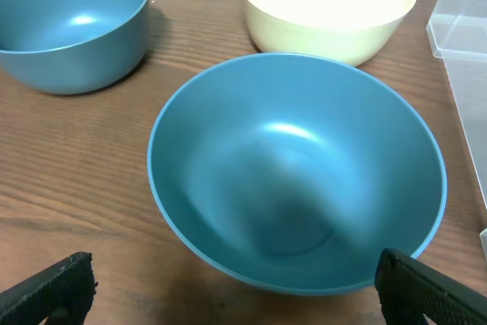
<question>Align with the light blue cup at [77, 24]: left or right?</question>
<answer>Left</answer>
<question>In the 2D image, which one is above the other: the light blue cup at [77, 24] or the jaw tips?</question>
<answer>The light blue cup at [77, 24]</answer>
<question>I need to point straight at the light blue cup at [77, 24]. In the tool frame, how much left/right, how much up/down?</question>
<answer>Left: 0.179 metres / up: 0.065 metres</answer>
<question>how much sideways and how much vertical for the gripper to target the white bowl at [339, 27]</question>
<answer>Right: 0.090 metres / up: 0.064 metres</answer>
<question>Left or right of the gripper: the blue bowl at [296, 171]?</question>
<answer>Right</answer>
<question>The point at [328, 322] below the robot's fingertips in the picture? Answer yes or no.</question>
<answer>Yes</answer>
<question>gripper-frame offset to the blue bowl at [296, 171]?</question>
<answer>Right: 0.053 metres / down: 0.036 metres / forward: 0.133 metres</answer>
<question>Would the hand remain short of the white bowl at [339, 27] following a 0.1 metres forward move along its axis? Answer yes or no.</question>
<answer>Yes</answer>
